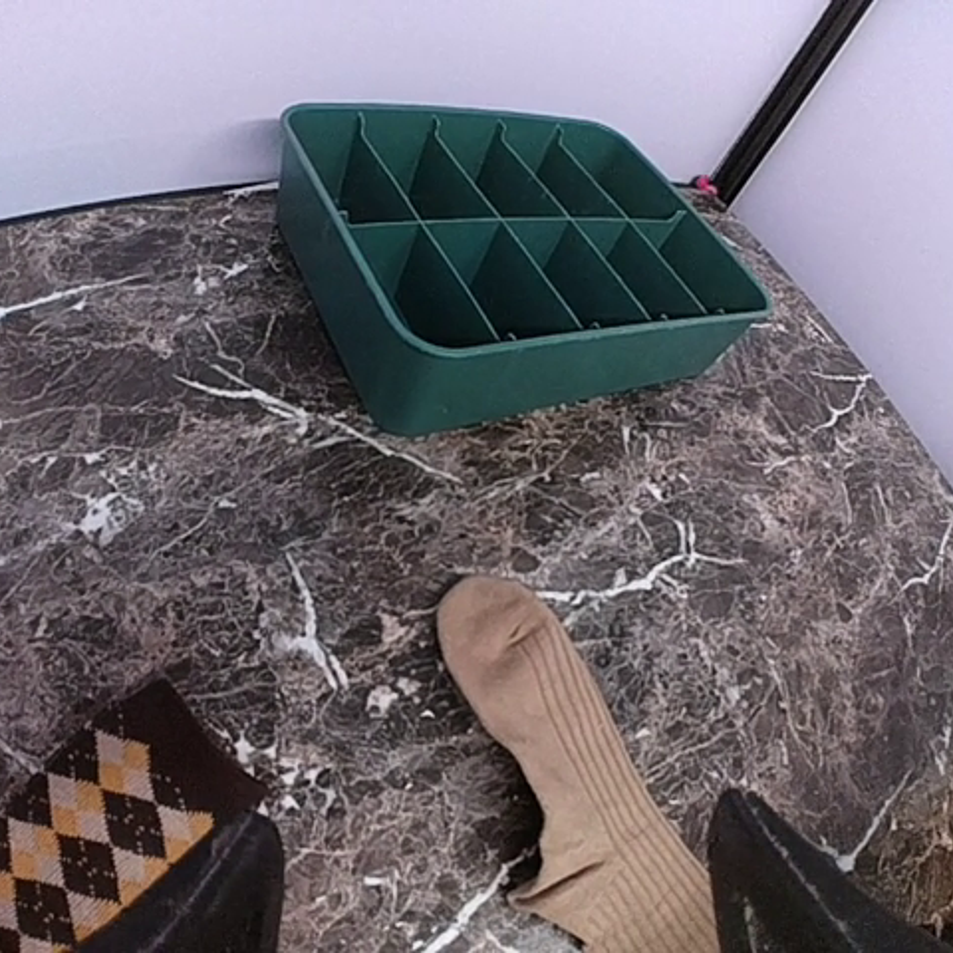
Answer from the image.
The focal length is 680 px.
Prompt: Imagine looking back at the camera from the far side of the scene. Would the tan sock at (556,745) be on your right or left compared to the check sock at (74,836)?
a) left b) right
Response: a

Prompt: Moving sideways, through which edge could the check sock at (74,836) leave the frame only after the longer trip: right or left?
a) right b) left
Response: a

